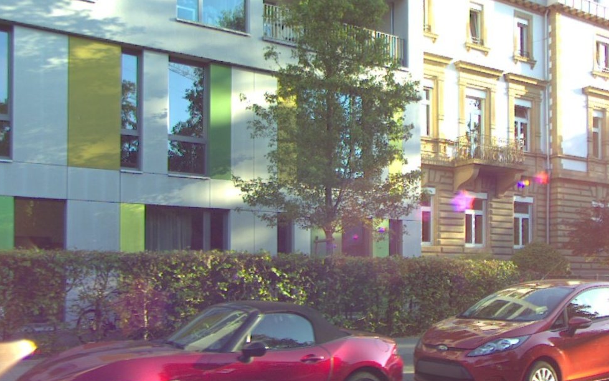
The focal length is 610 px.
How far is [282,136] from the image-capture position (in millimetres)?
15854

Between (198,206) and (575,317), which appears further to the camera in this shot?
(198,206)

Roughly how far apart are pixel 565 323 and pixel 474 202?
57.1 ft

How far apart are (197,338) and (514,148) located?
830 inches

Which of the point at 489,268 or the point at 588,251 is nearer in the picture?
the point at 489,268

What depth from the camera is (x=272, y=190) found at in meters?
14.6

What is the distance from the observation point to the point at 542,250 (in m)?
21.2

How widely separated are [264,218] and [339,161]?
3124 mm

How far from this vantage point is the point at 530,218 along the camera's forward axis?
25.7 metres

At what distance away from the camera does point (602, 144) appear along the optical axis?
1089 inches

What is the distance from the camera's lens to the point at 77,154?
14453mm

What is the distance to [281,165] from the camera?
17.4 metres

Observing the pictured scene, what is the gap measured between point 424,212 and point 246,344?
18.8 m

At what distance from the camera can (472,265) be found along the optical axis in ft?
49.6

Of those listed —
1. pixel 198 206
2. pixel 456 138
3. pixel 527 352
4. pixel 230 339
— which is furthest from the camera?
pixel 456 138

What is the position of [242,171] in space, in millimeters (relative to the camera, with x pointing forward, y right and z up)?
(16762, -1701, 484)

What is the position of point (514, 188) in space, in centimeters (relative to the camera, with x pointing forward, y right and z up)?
(2523, 844, 5)

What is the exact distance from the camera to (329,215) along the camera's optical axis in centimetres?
1535

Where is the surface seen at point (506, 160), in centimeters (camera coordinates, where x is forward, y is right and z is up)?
(2343, 750, 103)

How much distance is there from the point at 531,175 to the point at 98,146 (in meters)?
18.0

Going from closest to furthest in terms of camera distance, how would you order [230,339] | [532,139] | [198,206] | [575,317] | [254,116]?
[230,339] → [575,317] → [254,116] → [198,206] → [532,139]

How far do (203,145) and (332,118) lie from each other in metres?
4.13

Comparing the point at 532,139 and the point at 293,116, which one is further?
the point at 532,139
